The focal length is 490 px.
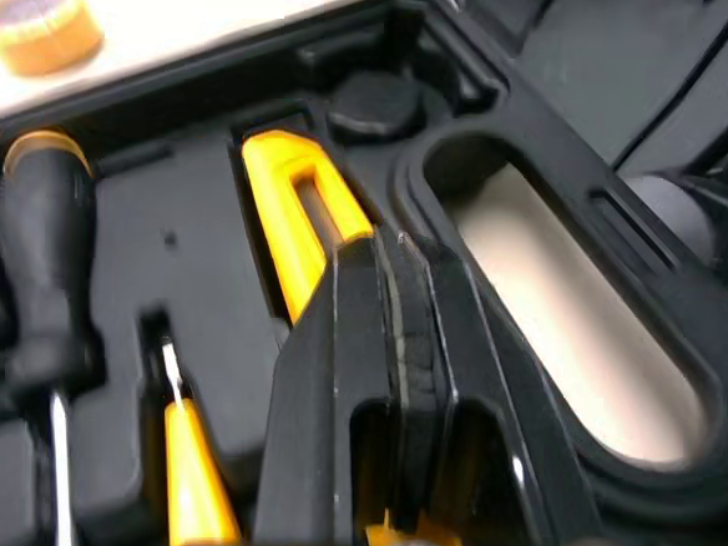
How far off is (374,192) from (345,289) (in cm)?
6.5

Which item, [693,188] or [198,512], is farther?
[693,188]

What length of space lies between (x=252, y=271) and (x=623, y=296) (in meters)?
0.087

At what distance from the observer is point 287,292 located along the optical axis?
10.5cm

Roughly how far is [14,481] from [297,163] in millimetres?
96

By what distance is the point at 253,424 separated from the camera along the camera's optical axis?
0.306 feet

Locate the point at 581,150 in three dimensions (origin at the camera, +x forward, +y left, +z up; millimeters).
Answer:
(131, -58, 33)

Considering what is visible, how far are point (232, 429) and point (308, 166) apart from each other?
71mm

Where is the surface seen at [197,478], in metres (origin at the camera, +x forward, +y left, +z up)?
(0.097, 0.033, -0.041)

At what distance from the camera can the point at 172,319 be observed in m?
0.118

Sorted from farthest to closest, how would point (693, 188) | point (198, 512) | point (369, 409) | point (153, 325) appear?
point (693, 188) → point (153, 325) → point (198, 512) → point (369, 409)

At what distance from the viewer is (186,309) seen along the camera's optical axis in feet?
0.387

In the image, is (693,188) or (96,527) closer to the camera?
(96,527)

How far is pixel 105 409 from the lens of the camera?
0.107 metres

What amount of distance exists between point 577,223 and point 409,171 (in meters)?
0.044

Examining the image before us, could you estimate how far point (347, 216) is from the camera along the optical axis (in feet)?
0.389

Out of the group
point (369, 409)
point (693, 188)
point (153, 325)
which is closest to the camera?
point (369, 409)

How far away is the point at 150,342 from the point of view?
0.391 feet

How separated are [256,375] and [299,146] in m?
0.067

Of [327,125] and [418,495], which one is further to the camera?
[327,125]

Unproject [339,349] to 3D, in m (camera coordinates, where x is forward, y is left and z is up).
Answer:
(0.061, 0.003, -0.010)

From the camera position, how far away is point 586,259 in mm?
128

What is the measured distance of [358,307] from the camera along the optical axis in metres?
0.067
